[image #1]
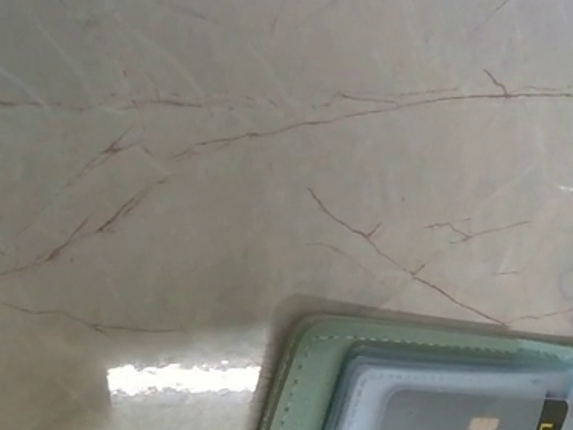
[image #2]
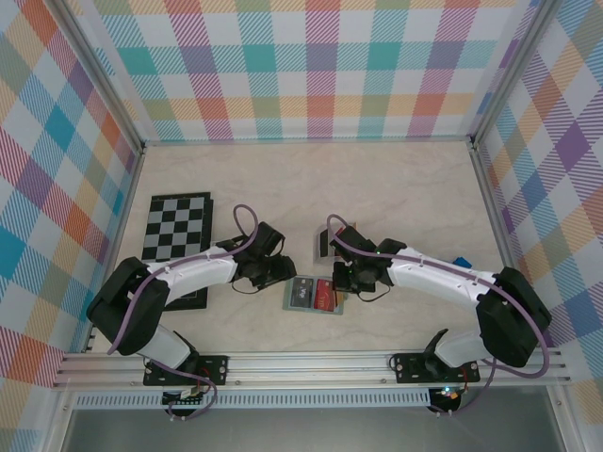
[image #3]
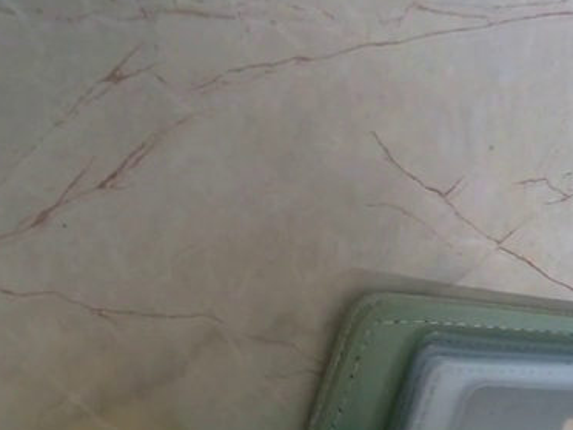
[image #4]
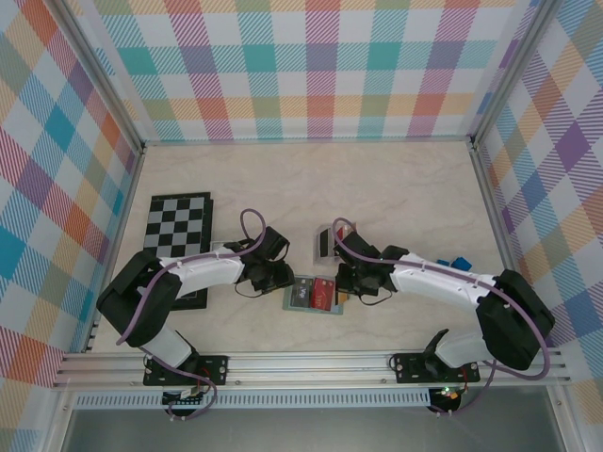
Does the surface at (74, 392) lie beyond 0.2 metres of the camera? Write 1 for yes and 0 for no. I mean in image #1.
0
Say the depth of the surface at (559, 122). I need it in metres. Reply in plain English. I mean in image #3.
Depth: 0.095 metres.
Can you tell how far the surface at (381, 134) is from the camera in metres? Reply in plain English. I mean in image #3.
Around 0.084 metres.
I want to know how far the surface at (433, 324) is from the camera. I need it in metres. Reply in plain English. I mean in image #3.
That's 0.097 metres.
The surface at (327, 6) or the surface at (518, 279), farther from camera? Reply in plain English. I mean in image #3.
The surface at (518, 279), by depth.
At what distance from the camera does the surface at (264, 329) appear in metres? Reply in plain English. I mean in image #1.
Looks like 0.111 metres.
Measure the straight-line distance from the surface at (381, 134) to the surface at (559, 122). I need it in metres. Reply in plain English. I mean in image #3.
About 0.032 metres.
